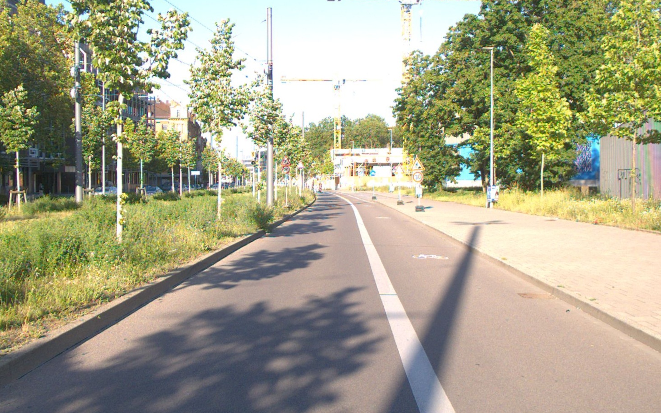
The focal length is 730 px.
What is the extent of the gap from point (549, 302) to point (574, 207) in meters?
19.9

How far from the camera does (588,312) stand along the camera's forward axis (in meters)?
9.42

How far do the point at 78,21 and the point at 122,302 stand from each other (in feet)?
19.2

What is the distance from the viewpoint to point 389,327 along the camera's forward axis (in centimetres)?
831

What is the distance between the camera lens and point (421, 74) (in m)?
73.0

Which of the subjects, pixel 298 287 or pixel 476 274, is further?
pixel 476 274

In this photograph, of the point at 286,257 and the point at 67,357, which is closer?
the point at 67,357

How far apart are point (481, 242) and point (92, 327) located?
13039mm

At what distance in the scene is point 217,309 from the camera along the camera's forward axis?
8.93 metres

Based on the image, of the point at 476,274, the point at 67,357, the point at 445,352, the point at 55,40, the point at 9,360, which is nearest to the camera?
the point at 9,360

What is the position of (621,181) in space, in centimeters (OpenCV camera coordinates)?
(1814, -151, 4620)

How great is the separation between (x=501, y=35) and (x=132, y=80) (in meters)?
42.7

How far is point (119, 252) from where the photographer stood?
11.1 meters

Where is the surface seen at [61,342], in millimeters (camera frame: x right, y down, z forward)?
(-2379, 1144, 6456)

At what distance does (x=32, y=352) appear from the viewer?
19.3ft

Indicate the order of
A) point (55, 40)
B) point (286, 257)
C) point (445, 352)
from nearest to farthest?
point (445, 352) → point (286, 257) → point (55, 40)

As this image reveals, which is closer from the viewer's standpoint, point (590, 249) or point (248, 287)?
point (248, 287)

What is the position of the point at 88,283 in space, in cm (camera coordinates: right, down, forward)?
(-320, 97, 963)

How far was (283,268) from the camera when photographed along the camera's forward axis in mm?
13356

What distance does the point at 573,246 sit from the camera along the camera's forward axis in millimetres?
16994

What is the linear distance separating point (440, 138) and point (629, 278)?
5762cm

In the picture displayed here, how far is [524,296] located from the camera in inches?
418

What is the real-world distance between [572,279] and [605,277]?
0.52m
